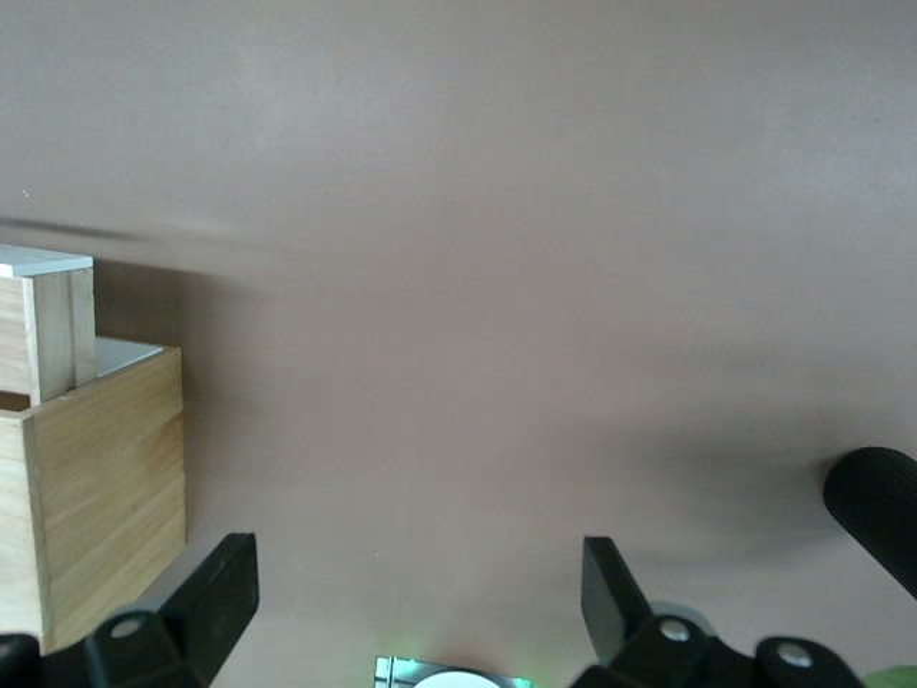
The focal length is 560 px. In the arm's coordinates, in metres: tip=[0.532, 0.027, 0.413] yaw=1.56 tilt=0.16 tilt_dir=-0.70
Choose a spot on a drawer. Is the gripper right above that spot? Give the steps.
Drawer: at (50, 328)
Going straight down, the gripper lands at: (487, 309)
Gap right in the image ≈ -0.331 m
Gap up in the image ≈ 0.013 m (measured in the arm's xy plane; from this camera angle, the point appears below the landing spot)
Image right, in the arm's axes = (cos(yaw), sin(yaw)) = (cos(1.56), sin(1.56)) = (0.011, 1.000)
Image up, in the arm's axes = (-sin(yaw), cos(yaw)) = (-1.000, 0.011)
Move = gap right * image right + gap up * image up = -0.331 * (0.011, 1.000) + 0.013 * (-1.000, 0.011) = (-0.017, -0.331) m
Goal = tip + move = (0.532, 0.027) + (-0.017, -0.331) = (0.515, -0.304) m
Length of the move = sqrt((-0.017)^2 + (-0.331)^2) = 0.331 m
Lined up (within 0.02 m)? 0.331 >= 0.02, so no
